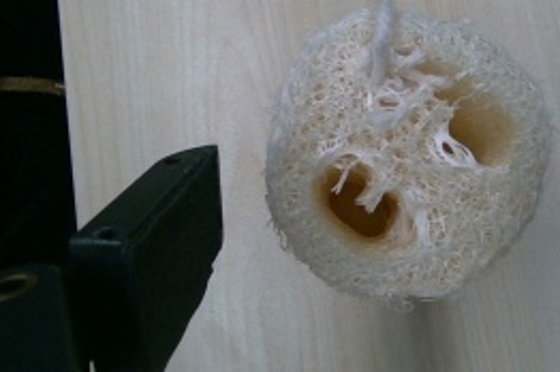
<question>With the gripper opened to 10 centimetres, will the pale loofah sponge fit between the fingers? Reply YES or NO.</question>
<answer>YES</answer>
